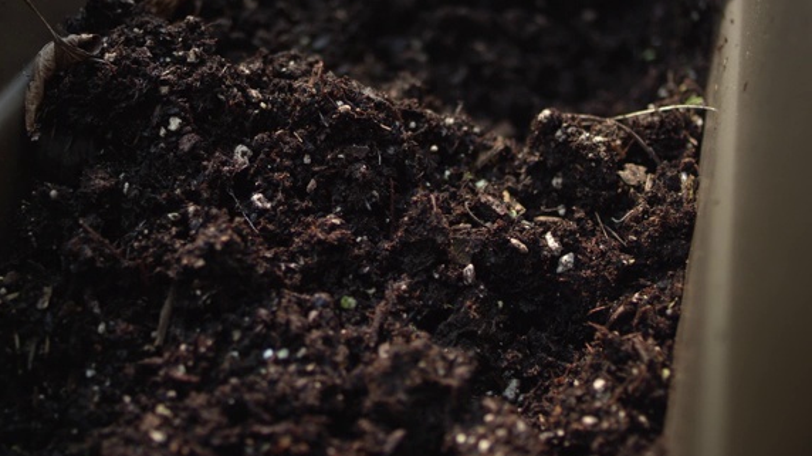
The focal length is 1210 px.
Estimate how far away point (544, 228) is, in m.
0.282
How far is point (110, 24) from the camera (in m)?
0.295
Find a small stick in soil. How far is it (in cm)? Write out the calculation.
Pixel: (643, 114)
Opposite edges: (577, 115), (716, 111)
Apparent size = sqrt((716 - 577)^2 + (115 - 111)^2) = 139 px
True size ≈ 3.5 cm
Distance from the camera = focal length * true size / apparent size = 1210 * 3.5 / 139 = 30.5 cm
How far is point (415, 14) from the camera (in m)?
0.350
